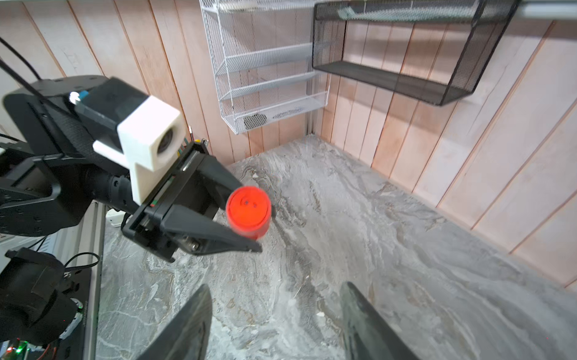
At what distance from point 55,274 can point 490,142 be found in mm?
777

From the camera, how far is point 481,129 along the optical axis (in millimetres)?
437

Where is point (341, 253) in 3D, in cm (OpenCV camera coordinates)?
(10.8, 14.3, 43.8)

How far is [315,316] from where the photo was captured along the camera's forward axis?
13.85 inches

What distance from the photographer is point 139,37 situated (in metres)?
0.458

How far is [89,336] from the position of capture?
12.68 inches

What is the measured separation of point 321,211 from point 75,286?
1.714 feet

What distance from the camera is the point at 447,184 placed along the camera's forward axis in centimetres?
51.9

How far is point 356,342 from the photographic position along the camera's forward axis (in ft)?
0.270

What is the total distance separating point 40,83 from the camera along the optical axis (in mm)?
144

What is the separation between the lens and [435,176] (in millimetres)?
536

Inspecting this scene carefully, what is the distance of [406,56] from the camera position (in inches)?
19.91

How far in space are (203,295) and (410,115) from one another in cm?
60.4

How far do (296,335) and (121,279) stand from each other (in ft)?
1.168

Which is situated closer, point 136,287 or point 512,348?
point 512,348

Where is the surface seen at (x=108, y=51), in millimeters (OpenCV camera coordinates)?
(-407, -271, 440)

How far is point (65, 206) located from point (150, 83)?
0.445m

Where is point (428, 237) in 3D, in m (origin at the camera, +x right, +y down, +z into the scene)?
(0.300, 0.116, 0.462)

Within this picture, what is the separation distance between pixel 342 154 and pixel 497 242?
0.416m

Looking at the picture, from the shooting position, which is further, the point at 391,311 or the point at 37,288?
the point at 391,311

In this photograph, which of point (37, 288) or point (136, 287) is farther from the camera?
point (136, 287)

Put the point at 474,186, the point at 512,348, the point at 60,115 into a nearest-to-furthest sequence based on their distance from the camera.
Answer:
the point at 60,115 < the point at 512,348 < the point at 474,186

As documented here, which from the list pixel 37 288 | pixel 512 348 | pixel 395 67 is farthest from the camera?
pixel 395 67
